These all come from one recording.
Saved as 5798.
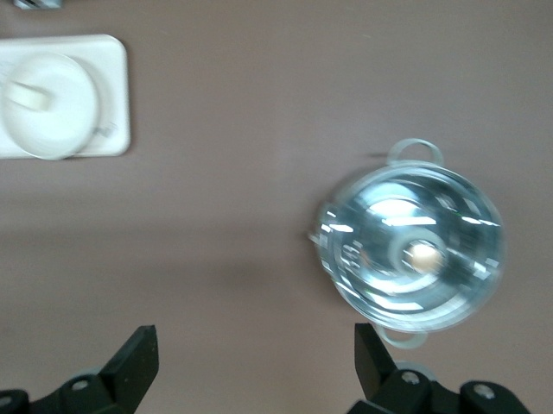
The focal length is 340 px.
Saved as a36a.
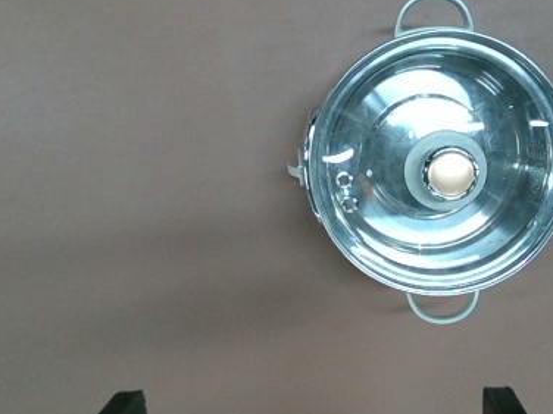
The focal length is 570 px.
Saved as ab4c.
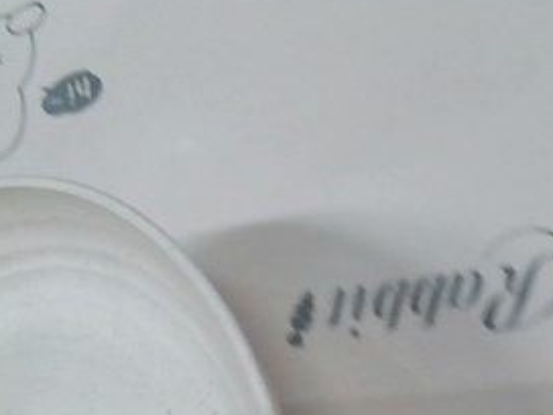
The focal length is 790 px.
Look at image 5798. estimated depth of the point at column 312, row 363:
64.0 cm
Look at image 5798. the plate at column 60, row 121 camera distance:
64.2 cm
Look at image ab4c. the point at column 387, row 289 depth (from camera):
22.7 cm
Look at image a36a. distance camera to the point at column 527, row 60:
47.8 cm
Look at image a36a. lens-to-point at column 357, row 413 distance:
68.6 cm
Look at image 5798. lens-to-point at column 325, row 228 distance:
51.4 cm
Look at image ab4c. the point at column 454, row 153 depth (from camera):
22.8 cm
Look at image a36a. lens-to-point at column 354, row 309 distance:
66.5 cm
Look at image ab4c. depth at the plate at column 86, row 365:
20.6 cm
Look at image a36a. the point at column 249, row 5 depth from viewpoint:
62.4 cm
